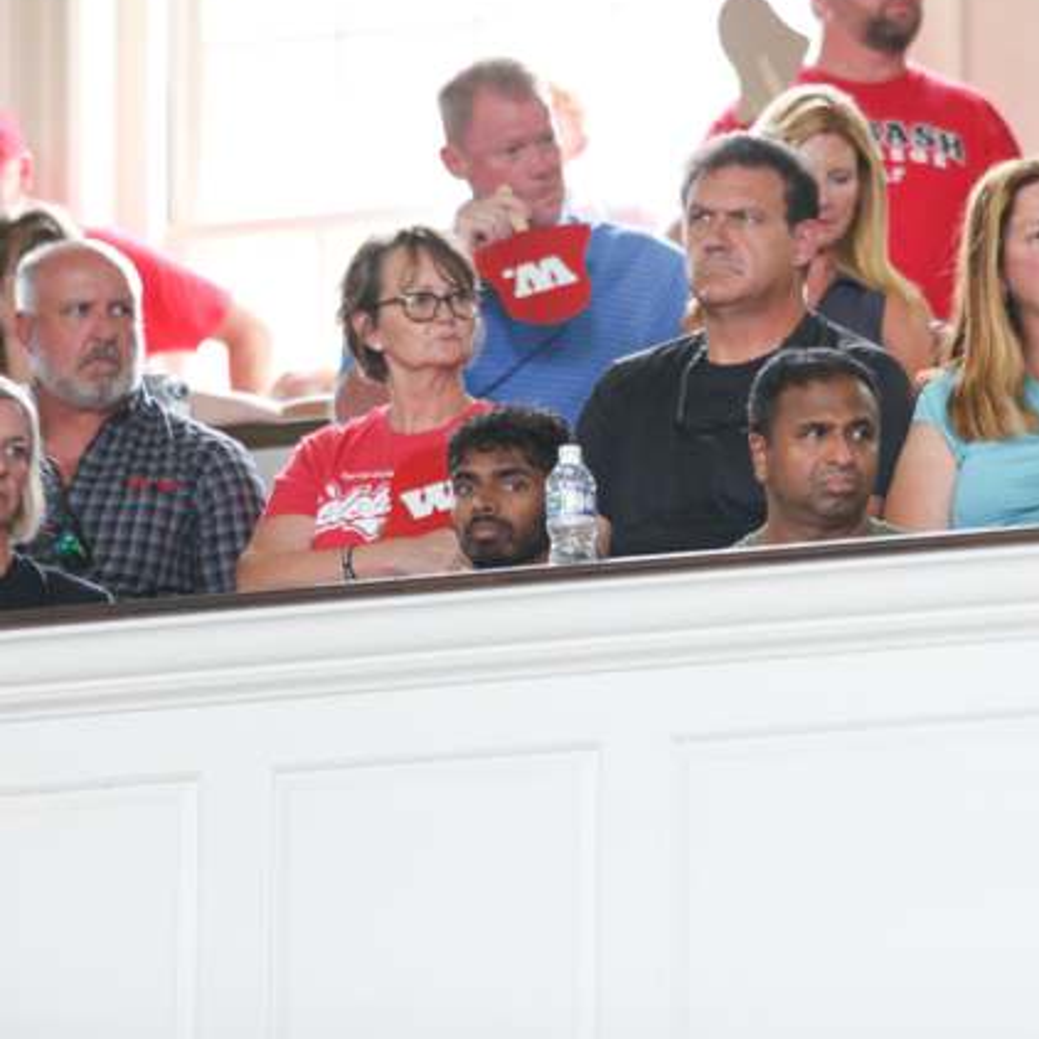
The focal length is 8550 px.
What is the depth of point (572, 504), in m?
12.044
